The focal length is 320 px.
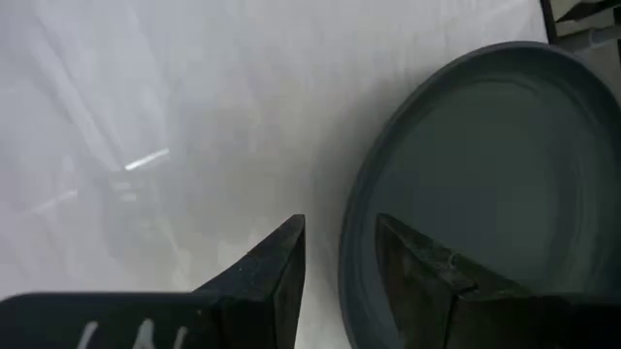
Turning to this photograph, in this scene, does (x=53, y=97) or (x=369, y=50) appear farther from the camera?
(x=369, y=50)

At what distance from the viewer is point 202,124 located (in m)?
0.147

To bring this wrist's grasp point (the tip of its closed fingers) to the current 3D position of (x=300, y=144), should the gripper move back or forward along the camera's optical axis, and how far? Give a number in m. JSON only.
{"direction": "forward", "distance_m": 0.055}

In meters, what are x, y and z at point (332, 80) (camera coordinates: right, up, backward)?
(0.010, 0.051, -0.166)

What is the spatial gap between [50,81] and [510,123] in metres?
0.242

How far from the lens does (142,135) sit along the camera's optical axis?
0.456 ft

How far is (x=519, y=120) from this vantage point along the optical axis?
0.198 meters

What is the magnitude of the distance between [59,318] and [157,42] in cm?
13.3

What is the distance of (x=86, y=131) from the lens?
13.2cm

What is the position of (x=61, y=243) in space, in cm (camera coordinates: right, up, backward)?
(-10.9, -2.9, -13.4)

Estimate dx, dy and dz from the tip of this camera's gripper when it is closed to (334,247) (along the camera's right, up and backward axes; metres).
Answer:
(0.002, -0.021, -0.069)

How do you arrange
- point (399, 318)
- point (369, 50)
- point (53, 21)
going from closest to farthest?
point (399, 318) < point (53, 21) < point (369, 50)

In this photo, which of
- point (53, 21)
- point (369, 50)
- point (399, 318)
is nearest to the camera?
point (399, 318)

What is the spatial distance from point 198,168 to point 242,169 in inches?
0.80

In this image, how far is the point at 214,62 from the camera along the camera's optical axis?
5.71 inches

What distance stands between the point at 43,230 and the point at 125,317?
135 mm

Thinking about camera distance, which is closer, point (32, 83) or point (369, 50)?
point (32, 83)

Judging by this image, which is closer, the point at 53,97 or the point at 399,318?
the point at 399,318

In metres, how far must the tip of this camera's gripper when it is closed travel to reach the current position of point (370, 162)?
0.062

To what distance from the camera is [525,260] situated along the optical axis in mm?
213

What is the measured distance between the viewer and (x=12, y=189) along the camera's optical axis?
126 mm

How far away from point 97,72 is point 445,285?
0.150 m

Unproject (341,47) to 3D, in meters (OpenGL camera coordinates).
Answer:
(0.015, 0.069, -0.165)

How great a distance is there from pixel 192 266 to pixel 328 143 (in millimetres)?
93

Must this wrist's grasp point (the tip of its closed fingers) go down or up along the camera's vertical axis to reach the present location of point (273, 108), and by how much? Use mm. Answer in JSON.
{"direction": "up", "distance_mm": 54}

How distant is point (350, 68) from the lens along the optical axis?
16.9 cm

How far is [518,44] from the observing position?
0.169 metres
